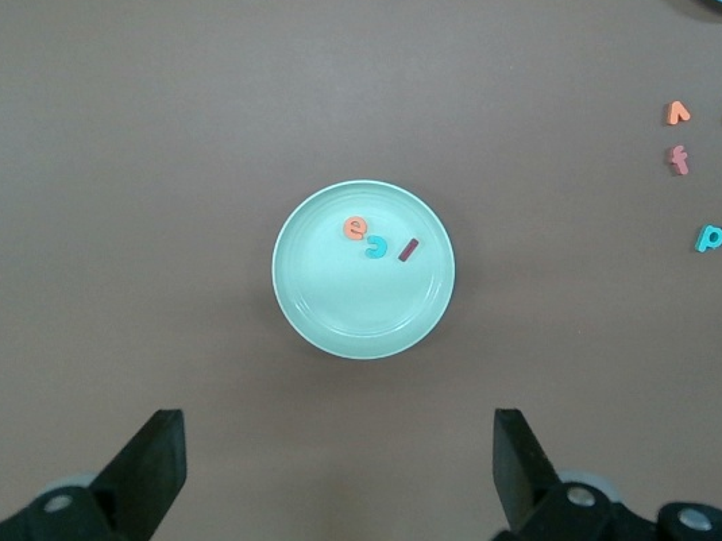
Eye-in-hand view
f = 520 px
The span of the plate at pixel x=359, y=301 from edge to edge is 7.7 inches.
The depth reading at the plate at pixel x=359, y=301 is 23.1 inches.
